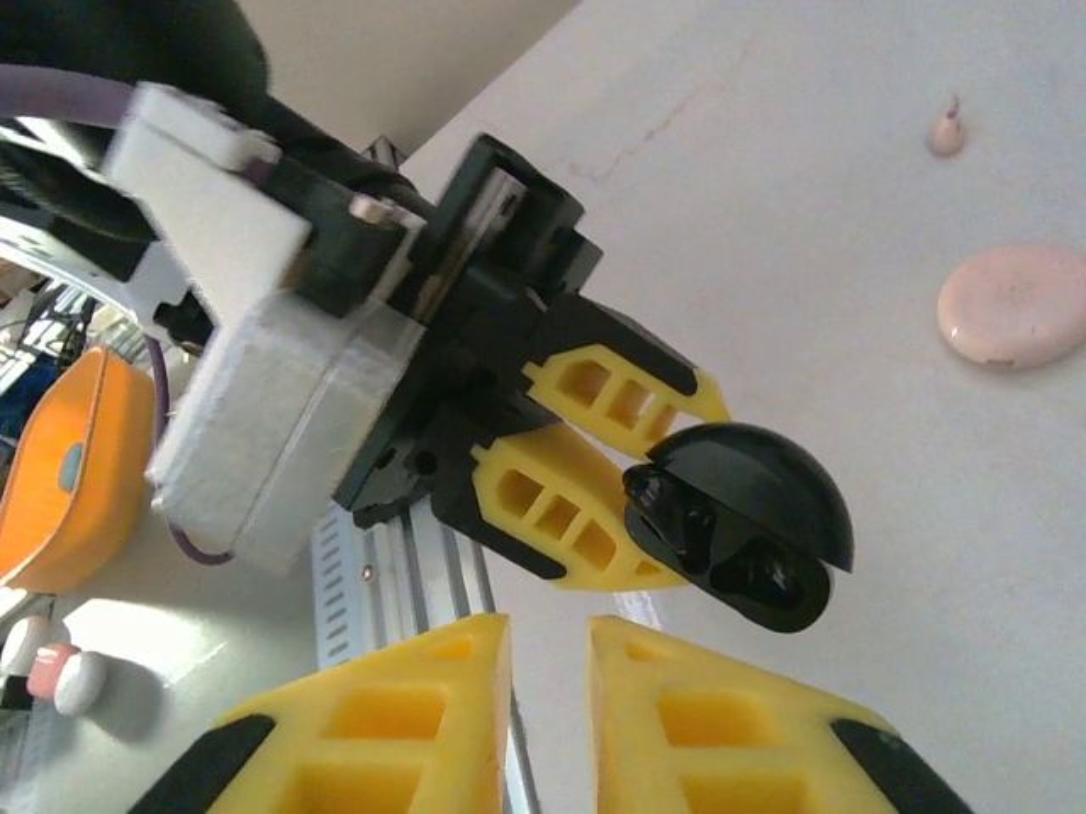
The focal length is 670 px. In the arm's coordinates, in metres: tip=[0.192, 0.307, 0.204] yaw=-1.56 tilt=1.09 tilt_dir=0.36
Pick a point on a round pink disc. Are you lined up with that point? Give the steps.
Round pink disc: pixel (1012, 306)
Spot straight below the gripper: (849, 730)
Error right in the picture ≈ 0.088 m
Error up in the picture ≈ 0.134 m
Picture right, in the arm's axes = (cos(yaw), sin(yaw)) = (cos(-1.56), sin(-1.56)) = (0.011, -1.000)
Picture up, in the arm's axes = (-sin(yaw), cos(yaw)) = (1.000, 0.011)
Move = error right × picture right + error up × picture up = 0.088 × (0.011, -1.000) + 0.134 × (1.000, 0.011) = (0.135, -0.087) m
Goal = tip + move = (0.192, 0.307) + (0.135, -0.087) = (0.327, 0.220) m
Length of the move = √(0.135² + (-0.087)²) = 0.161 m
Lined up (within 0.02 m)? 0.161 ≥ 0.02, so no
